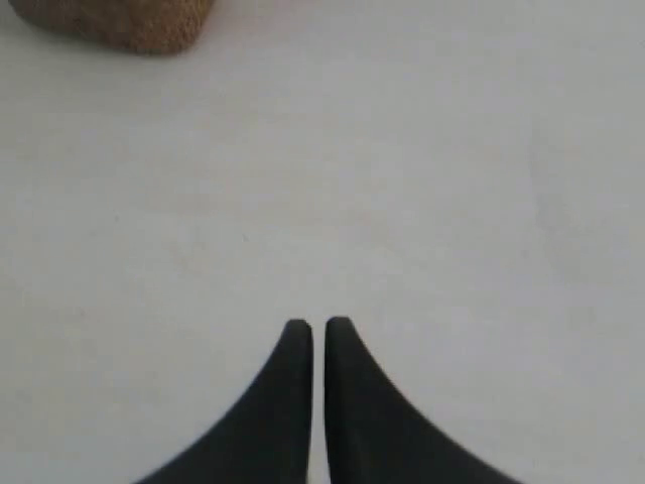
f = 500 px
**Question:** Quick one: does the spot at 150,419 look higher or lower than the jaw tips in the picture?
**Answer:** Lower

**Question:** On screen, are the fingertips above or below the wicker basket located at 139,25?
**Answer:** Below

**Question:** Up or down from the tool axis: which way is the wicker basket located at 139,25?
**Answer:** Up

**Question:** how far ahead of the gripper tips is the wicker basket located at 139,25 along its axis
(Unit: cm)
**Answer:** 33.7cm

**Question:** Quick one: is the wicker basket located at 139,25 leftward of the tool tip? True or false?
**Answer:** True

